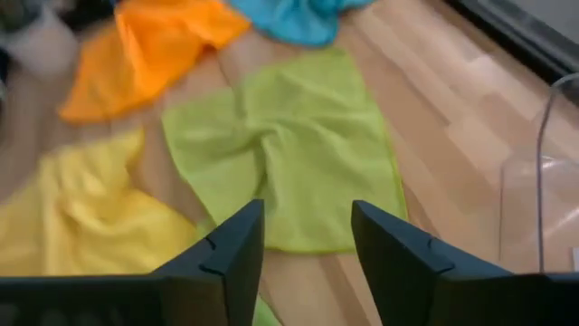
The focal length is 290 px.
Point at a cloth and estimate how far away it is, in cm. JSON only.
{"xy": [280, 140], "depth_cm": 37.2}
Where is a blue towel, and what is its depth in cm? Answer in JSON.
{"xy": [298, 22], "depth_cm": 46.4}
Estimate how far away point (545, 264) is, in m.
0.26
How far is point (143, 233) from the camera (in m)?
0.33
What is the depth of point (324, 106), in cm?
38.7
